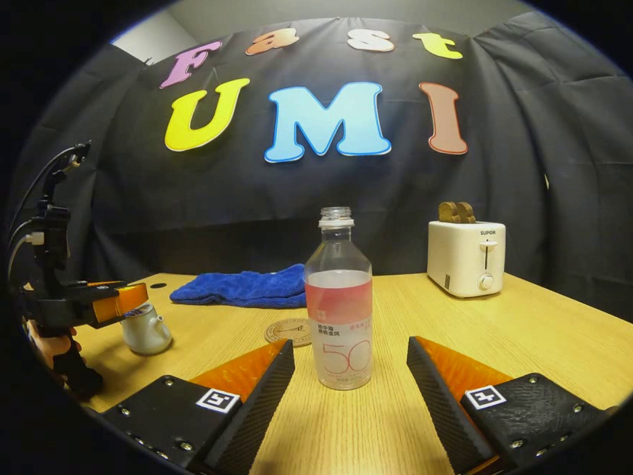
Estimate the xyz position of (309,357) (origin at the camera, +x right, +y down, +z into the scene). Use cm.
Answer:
(-1.2, 16.3, 24.6)

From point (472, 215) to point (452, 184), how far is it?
0.195m

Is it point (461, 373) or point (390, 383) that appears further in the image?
point (390, 383)

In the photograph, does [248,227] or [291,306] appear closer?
[291,306]

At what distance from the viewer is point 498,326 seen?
0.747ft

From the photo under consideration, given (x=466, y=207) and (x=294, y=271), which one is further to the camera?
(x=294, y=271)

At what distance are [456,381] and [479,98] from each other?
2.741ft

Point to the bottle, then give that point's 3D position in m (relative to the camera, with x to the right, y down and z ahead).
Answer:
[339,307], at (0.016, 0.056, 0.158)

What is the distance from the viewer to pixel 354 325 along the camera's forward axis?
16.0 centimetres

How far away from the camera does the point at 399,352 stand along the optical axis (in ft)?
0.762

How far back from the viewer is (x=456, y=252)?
0.353m

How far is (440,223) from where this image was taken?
1.421 ft

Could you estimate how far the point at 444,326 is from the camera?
0.889 ft

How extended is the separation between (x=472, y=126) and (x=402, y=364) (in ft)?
2.325

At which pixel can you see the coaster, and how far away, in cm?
[291,331], 30.8 cm

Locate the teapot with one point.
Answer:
(145, 332)

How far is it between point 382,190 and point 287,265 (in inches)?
13.61

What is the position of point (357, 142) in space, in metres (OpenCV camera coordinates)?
(0.102, -0.290, 0.566)

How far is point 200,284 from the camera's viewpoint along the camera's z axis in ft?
1.618

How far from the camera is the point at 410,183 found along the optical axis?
55.5cm
